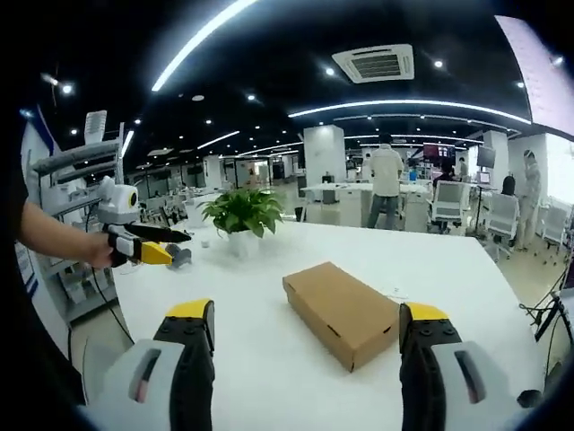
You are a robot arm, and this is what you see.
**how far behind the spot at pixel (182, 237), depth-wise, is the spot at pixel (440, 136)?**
about 14.4 ft

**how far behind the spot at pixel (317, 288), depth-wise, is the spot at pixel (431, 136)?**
about 14.6 ft

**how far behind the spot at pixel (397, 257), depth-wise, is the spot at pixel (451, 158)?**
about 5.5 ft

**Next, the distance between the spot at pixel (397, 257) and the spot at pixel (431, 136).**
about 21.4 ft

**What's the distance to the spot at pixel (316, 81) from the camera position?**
about 8.6 ft

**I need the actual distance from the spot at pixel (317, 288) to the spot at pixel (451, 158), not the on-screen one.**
about 11.4 ft

